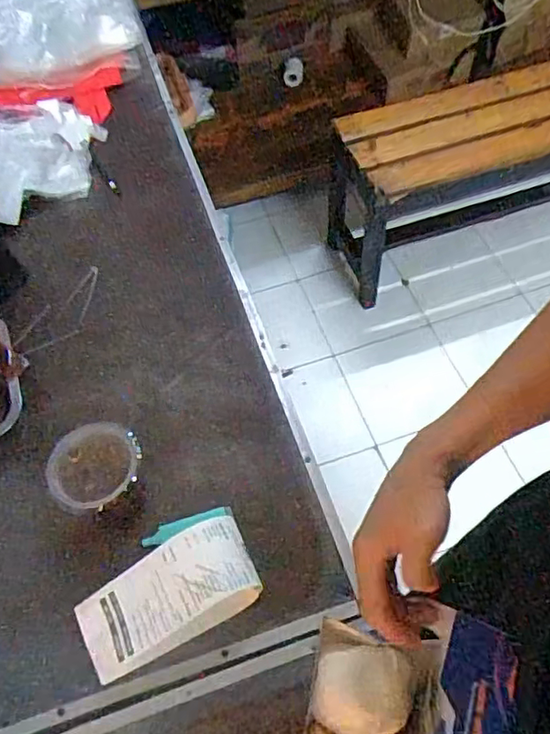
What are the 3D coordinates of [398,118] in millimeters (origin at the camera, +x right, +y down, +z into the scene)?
(342, -686, 1634)

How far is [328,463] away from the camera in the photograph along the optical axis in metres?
1.531

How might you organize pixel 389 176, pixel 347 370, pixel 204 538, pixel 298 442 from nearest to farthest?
pixel 204 538 → pixel 298 442 → pixel 389 176 → pixel 347 370

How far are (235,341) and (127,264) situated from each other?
238mm

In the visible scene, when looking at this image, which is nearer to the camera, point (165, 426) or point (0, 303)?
point (165, 426)

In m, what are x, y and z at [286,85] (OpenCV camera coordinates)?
(0.043, -1.017, 2.130)

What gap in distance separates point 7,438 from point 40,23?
0.869 m

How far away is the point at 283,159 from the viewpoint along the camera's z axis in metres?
1.919

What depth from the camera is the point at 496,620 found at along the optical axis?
42.3cm

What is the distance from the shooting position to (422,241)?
1816mm

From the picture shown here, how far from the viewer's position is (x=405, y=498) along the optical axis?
1.528ft

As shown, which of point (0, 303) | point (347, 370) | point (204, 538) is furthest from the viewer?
point (347, 370)

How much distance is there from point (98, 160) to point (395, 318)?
3.346 feet

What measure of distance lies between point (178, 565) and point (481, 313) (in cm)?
138.9

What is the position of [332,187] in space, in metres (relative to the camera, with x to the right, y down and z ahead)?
(0.188, -0.586, 1.929)

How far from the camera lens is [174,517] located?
0.655 metres

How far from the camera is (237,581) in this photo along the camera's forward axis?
1.872ft

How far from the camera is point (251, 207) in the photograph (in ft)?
6.340

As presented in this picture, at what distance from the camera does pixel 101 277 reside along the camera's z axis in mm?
866

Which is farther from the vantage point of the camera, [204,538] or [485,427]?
[204,538]

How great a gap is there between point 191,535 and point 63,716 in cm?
20.7

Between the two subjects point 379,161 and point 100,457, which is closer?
point 100,457

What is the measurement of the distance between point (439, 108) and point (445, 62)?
0.499m
